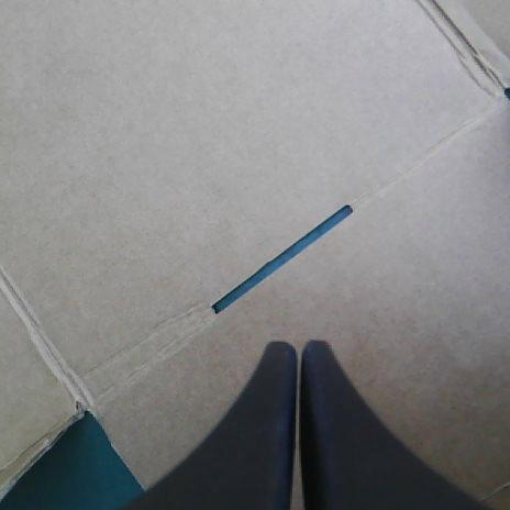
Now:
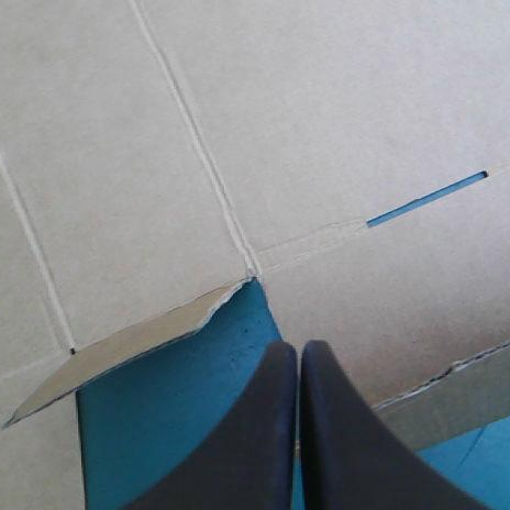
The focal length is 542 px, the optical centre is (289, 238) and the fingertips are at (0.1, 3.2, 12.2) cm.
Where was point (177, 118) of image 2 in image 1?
out of view
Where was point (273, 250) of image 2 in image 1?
[101, 369]
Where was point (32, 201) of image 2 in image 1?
out of view
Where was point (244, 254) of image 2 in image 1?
[66, 383]
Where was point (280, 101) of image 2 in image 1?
[68, 166]
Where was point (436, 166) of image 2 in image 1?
[285, 211]
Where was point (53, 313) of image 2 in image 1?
out of view
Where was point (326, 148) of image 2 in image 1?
[140, 218]
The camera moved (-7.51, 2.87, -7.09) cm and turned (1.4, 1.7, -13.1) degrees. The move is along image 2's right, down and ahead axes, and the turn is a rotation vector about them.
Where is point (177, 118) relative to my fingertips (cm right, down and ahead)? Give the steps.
Same point in image 1: out of view, so can't triangulate
Depth ≈ 27.4 cm
Right of the camera = (x - centre x) × depth / focal length = (177 - 289) × 27.4 / 542 = -5.7 cm
Down from the camera = (y - centre y) × depth / focal length = (118 - 238) × 27.4 / 542 = -6.1 cm
From the fingertips = (right, down, depth) - fingertips = (-5.7, -6.1, 27.4) - (0.1, 3.2, 12.2) = (-5.8, -9.3, 15.2) cm
Between the fingers? no
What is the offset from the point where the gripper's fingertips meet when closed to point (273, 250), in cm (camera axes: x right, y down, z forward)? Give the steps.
Same point in image 1: (101, 369)
Lens distortion: small
Corrected for the turn = (101, 369) rotated by (-1.4, -1.7, 13.1) degrees = (55, 336)
Disparity in x = 55 - 273 = -218 px
Pixels from centre = 55 - 289 = -234 px
Depth = (focal length × move right - pixels from centre × move ahead) / disparity = (542 × (-7.51) - (-234) × (-7.09)) / (-218) = (-4070.42 - 1659.06) / (-218) = -5729.48 / (-218) = 26.3 cm
Right of the camera = (x - centre x) × depth / focal length = (273 - 289) × 26.3 / 542 = -0.8 cm
Down from the camera = (y - centre y) × depth / focal length = (250 - 238) × 26.3 / 542 = 0.6 cm
From the fingertips = (right, down, depth) - fingertips = (-0.8, 0.6, 26.3) - (0.1, 3.2, 12.2) = (-0.9, -2.6, 14.1) cm
Between the fingers? no
